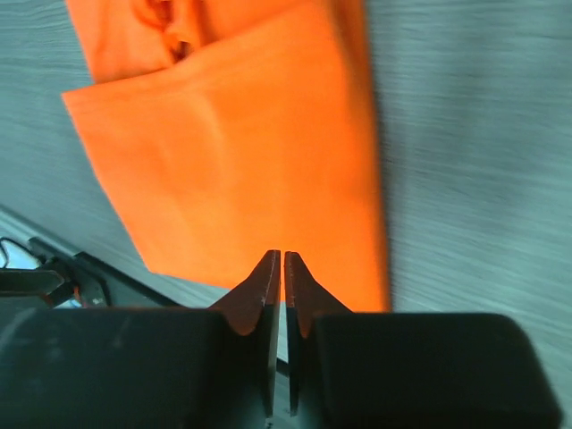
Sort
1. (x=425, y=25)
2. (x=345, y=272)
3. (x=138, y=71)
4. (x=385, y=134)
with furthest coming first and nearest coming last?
(x=138, y=71) → (x=345, y=272) → (x=385, y=134) → (x=425, y=25)

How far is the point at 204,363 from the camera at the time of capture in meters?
0.032

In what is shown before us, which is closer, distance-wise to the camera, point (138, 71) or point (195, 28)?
point (195, 28)

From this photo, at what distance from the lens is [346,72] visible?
0.509 ft

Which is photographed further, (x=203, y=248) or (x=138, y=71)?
(x=203, y=248)

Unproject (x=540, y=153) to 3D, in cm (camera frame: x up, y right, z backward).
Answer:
(2.5, 10.3, -14.1)

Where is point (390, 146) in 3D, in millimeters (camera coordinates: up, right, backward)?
(34, 51, -174)

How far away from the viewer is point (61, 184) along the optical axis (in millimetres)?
413

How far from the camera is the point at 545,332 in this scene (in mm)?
169

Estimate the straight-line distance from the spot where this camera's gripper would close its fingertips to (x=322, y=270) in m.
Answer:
0.066

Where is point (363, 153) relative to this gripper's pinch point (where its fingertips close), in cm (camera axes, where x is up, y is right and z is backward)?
(4.8, 4.0, -2.1)

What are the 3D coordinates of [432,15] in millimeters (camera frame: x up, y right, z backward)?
(81, 59, -142)

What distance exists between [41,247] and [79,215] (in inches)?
6.40

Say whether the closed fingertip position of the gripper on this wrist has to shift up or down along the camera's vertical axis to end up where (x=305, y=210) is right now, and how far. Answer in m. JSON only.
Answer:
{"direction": "up", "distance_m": 0.020}

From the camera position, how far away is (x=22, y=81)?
14.18 inches

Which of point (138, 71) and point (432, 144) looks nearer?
point (432, 144)

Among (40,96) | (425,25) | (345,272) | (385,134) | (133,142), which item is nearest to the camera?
(425,25)

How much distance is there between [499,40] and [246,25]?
11.4 centimetres

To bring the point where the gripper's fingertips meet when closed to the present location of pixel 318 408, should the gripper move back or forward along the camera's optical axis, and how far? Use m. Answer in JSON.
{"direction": "back", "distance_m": 0.115}

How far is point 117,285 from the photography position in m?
0.423

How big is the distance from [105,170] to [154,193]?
0.052 metres

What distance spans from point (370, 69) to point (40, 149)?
0.406 meters

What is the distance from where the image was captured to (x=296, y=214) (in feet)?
0.657

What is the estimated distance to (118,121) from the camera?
0.246 metres

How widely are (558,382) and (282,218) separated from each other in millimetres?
166

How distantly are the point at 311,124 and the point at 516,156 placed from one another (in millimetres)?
90

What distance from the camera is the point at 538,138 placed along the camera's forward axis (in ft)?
0.456
